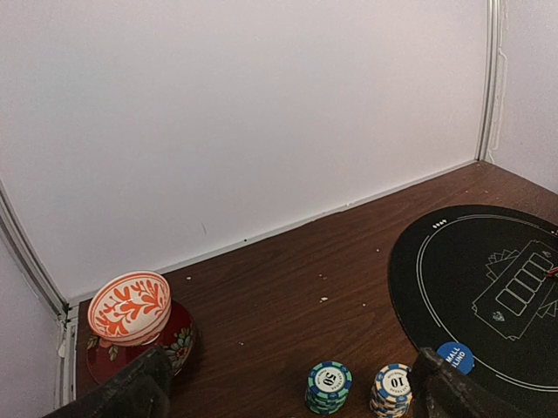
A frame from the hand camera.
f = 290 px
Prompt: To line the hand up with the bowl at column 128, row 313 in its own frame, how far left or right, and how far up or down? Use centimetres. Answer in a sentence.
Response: In the gripper frame, pointing the fingers straight at the bowl at column 128, row 313 calls for a shift of 21.7 centimetres to the left and 17.2 centimetres down.

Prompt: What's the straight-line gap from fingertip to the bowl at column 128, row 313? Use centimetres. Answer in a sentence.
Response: The straight-line distance between the gripper tips and the bowl at column 128, row 313 is 33.9 centimetres.

